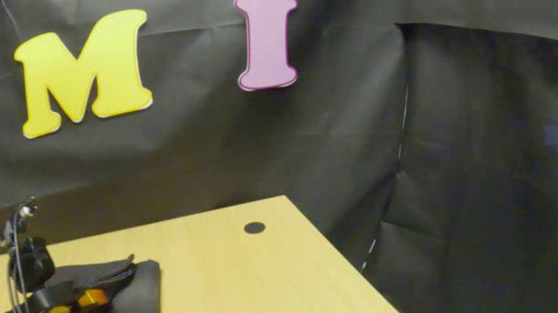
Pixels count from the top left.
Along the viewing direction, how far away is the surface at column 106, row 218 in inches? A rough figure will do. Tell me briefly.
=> Close to 28 inches.
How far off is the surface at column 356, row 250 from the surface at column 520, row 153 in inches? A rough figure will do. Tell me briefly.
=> They're about 29 inches apart.
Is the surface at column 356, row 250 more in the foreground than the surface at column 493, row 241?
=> no
